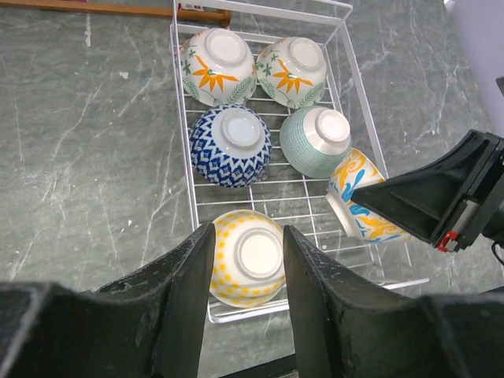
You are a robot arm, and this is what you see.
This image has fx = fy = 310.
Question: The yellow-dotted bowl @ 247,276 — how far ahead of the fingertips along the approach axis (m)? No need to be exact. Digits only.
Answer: 0.06

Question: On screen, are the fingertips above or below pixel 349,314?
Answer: above

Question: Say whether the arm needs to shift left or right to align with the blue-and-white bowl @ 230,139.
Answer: left

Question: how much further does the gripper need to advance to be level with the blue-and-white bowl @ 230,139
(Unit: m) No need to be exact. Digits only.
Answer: 0.20

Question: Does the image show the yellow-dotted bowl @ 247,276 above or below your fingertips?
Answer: below

